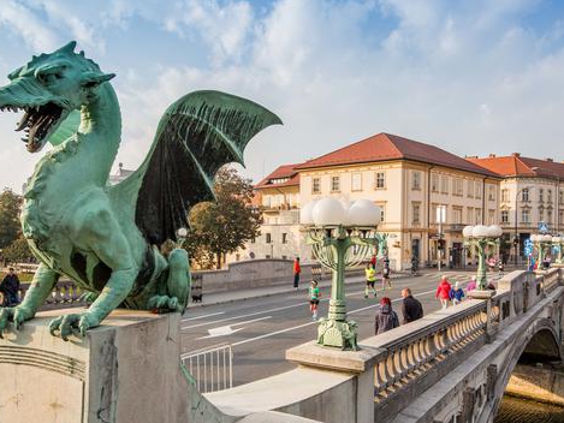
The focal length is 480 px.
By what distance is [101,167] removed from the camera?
9.06 feet

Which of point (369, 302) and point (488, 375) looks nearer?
point (488, 375)

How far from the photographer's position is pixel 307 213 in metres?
6.54

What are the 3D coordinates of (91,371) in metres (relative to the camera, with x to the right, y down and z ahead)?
(-0.87, 0.74, 2.20)

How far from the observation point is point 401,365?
6269 millimetres

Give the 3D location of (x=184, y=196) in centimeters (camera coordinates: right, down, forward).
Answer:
(-67, -10, 333)

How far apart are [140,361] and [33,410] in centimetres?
55

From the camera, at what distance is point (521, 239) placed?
60201 mm

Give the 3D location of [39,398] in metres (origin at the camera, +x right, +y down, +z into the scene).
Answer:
(-1.19, 0.92, 2.34)

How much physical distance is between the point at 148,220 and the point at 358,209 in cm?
345

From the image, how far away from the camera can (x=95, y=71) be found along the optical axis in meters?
2.69

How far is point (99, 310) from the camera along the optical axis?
237cm

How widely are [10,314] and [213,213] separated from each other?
29322 mm

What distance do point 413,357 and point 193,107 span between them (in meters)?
5.16

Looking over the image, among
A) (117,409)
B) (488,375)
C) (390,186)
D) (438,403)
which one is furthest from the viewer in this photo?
(390,186)

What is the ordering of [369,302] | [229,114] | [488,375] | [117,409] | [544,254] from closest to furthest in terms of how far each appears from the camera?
[117,409] < [229,114] < [488,375] < [369,302] < [544,254]

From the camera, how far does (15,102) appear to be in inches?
93.7

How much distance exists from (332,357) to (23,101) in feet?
11.6

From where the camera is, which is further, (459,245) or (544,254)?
(459,245)

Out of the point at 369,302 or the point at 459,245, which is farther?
the point at 459,245

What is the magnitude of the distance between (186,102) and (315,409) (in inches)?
106

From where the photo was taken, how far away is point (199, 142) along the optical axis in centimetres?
325

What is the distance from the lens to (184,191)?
10.9 ft
